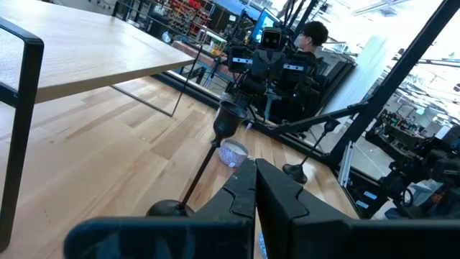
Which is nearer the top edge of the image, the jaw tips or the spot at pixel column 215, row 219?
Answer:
The jaw tips
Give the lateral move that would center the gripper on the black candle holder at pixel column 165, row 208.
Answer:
Left: 8.8 cm
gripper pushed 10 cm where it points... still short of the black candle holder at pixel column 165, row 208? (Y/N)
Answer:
Y
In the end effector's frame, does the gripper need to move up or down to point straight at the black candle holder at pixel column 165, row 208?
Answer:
Down
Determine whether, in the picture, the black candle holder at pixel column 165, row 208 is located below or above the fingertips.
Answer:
Below
